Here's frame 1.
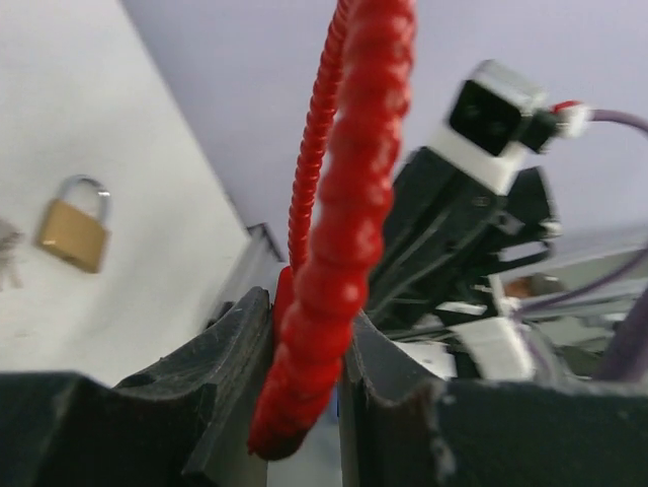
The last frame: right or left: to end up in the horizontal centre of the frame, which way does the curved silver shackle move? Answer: Right
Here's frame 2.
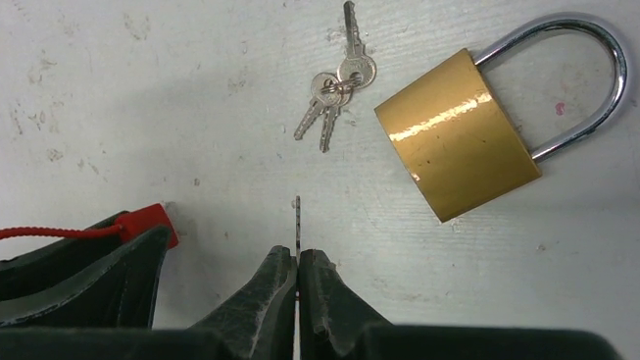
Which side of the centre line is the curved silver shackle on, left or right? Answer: Right
